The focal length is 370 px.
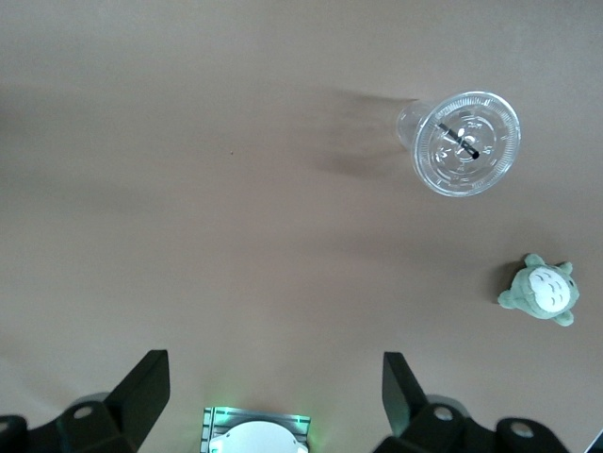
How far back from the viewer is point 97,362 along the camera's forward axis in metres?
0.610

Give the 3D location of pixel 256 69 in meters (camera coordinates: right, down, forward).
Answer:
(-0.056, -0.190, 0.435)

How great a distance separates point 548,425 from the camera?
0.704 meters

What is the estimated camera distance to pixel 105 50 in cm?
42.1

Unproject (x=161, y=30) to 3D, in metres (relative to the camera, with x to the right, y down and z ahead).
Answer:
(-0.164, -0.227, 0.415)

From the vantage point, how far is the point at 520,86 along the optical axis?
1.482 ft

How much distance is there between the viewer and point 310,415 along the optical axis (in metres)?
0.675

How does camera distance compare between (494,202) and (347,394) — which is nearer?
(494,202)

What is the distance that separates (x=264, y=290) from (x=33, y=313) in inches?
14.39

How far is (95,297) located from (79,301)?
0.027 metres

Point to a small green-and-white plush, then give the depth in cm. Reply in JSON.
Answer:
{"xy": [540, 291], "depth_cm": 50.3}

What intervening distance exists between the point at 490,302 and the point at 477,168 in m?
0.323

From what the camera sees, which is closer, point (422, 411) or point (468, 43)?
point (422, 411)

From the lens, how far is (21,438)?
10.0cm

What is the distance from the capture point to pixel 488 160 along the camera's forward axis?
34.5 centimetres

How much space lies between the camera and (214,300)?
56.5cm

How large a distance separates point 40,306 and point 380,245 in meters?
0.531

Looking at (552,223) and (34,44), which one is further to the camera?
(552,223)
